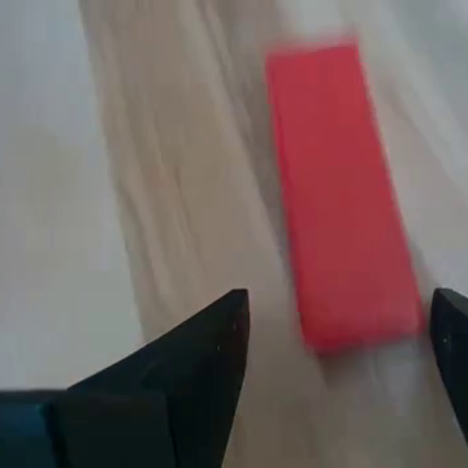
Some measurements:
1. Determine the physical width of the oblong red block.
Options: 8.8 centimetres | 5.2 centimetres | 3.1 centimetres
3.1 centimetres
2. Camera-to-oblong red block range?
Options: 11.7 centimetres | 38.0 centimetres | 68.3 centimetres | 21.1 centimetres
11.7 centimetres
